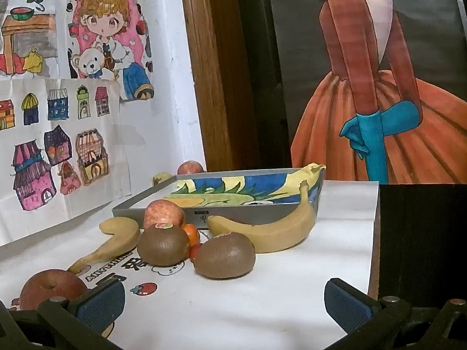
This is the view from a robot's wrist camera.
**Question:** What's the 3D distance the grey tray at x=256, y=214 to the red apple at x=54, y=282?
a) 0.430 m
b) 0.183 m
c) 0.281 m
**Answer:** c

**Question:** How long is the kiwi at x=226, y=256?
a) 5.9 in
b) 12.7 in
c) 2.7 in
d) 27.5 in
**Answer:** c

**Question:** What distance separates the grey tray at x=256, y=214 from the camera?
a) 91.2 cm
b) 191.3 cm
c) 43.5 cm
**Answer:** c

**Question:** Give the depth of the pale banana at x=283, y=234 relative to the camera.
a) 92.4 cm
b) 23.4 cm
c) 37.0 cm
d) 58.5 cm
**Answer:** c

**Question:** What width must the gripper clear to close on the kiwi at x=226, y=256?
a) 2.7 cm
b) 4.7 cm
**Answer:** b

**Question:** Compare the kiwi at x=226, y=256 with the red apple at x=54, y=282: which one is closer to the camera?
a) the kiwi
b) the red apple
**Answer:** b

